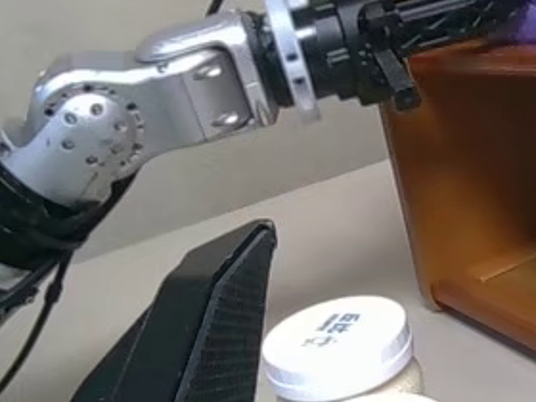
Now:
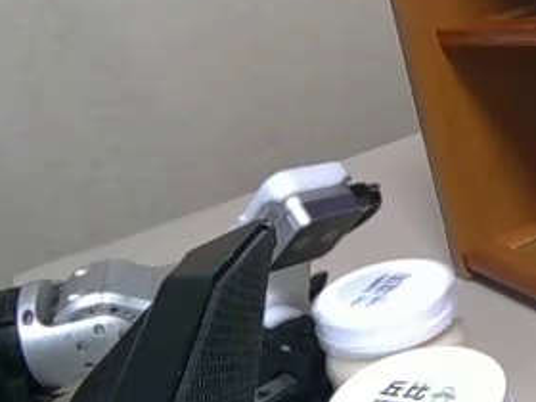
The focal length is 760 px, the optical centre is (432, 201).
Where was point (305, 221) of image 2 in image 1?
hidden
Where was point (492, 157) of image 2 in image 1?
[462, 187]
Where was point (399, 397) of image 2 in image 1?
out of view
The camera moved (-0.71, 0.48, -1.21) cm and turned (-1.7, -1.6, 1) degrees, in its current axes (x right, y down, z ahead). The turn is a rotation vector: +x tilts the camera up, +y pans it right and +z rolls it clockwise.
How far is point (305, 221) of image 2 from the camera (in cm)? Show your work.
Same point in image 1: hidden, so can't triangulate
Depth by eye: about 31.1 cm
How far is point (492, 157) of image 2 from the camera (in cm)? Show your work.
Same point in image 1: (462, 187)
Lens distortion: small
Without the rotation = (462, 187) rotated by (1.7, 1.6, -1) degrees = (483, 164)
Disparity in x = 483 - 492 = -9 px, too small to triangulate
Depth by eye: about 46.8 cm
